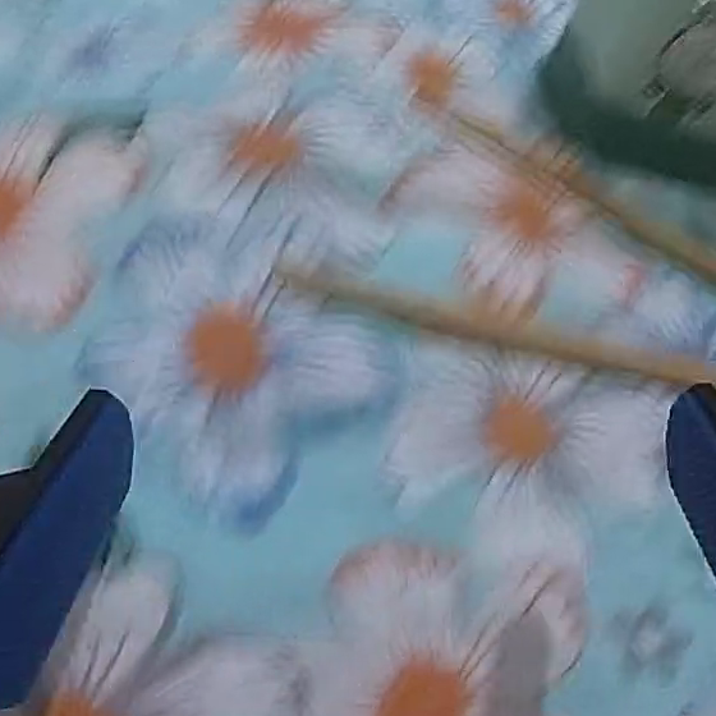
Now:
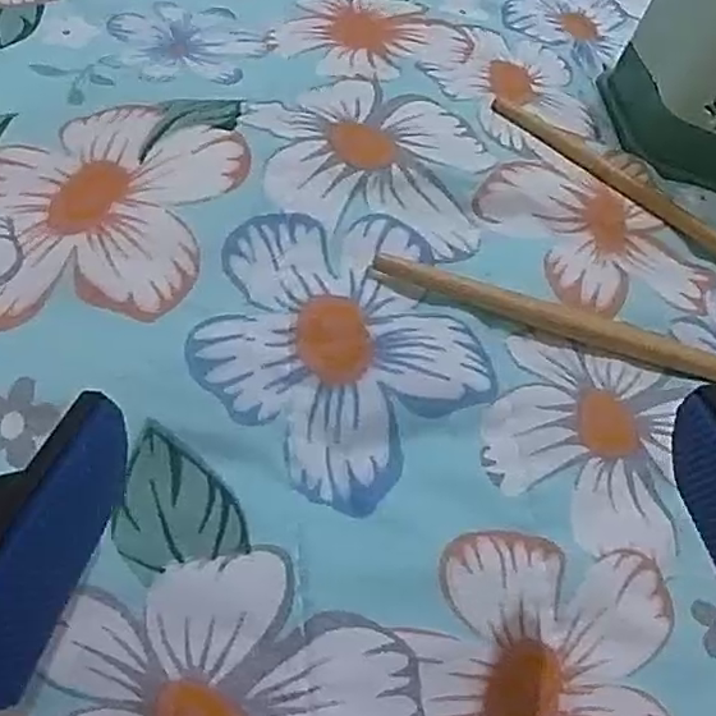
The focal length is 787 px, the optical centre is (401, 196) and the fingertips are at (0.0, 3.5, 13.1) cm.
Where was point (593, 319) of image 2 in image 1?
[509, 318]
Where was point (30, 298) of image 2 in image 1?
out of view
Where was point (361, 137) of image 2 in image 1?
[265, 140]
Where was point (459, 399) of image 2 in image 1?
[359, 407]
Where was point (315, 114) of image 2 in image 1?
[221, 118]
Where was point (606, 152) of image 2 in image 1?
[535, 142]
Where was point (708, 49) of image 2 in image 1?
[641, 29]
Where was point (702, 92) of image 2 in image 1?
[636, 75]
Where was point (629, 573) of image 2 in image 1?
[541, 584]
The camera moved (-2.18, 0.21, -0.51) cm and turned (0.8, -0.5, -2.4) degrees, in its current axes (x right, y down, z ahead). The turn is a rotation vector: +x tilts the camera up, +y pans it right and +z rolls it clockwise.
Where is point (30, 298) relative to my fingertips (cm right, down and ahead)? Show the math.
In image 1: out of view, so can't triangulate
Depth ≈ 15.0 cm
Right of the camera ≈ -7.7 cm
Down from the camera ≈ 2.1 cm
Offset = (right, down, depth) − fingertips = (-7.7, 2.1, 15.0) − (0.0, 3.5, 13.1) = (-7.7, -1.4, 1.9) cm
Is that point where the fingertips would close? no
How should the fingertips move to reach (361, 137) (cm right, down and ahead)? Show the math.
In image 1: (265, 140)
Lens distortion: small
Without the rotation = (265, 140) rotated by (-0.8, 0.5, 2.4) degrees = (274, 146)
Disparity in x = 274 − 361 = -87 px
Pixels from centre = 274 − 401 = -127 px
Depth = (focal length × move right − pixels from centre × move ahead) / disparity = (787 × (-2.18) − (-127) × (-0.51)) / (-87) = (-1715.66 − 64.77) / (-87) = -1780.43 / (-87) = 20.5 cm
Right of the camera = (x − centre x) × depth / focal length = (361 − 401) × 20.5 / 787 = -1.0 cm
Down from the camera = (y − centre y) × depth / focal length = (137 − 196) × 20.5 / 787 = -1.5 cm
Offset = (right, down, depth) − fingertips = (-1.0, -1.5, 20.5) − (0.0, 3.5, 13.1) = (-1.0, -5.0, 7.4) cm
Is that point where the fingertips would close? no
